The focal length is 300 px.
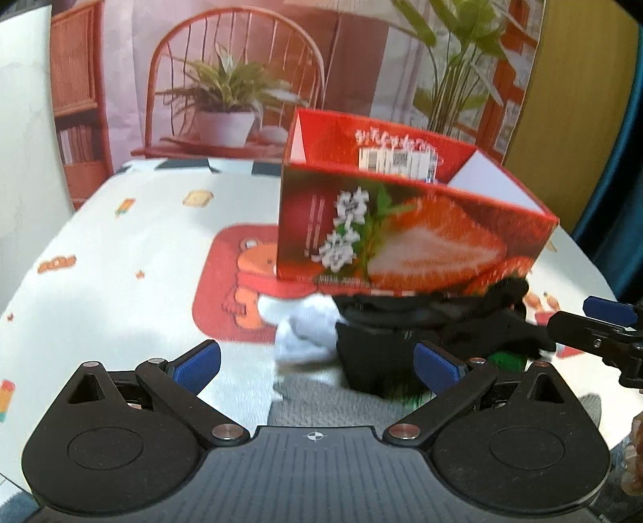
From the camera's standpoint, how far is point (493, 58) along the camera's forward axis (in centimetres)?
46.4

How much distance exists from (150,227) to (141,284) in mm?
105

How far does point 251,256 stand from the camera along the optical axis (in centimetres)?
32.6

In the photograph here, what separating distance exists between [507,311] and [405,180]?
13.7cm

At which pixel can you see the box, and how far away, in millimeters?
(406, 237), 265 millimeters

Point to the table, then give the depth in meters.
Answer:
[121,290], 0.261 meters

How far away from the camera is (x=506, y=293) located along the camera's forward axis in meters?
0.211

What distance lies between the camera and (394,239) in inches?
10.50

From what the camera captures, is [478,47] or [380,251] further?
[478,47]

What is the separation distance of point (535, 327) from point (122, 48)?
84.3 cm

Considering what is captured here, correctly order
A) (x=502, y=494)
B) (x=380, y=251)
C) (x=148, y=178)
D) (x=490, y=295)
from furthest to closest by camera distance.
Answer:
(x=148, y=178) → (x=380, y=251) → (x=490, y=295) → (x=502, y=494)

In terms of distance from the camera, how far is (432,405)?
6.8 cm

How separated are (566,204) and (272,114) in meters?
0.805

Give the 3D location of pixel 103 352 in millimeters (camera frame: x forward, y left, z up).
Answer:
(206, 184, -71)

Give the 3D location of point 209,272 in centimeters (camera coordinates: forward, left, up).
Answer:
(29.8, 10.9, -0.2)

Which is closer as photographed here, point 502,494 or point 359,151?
point 502,494

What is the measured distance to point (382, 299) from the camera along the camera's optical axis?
0.278 meters

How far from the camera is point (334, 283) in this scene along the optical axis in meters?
0.305

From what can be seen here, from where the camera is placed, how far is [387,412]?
209 millimetres
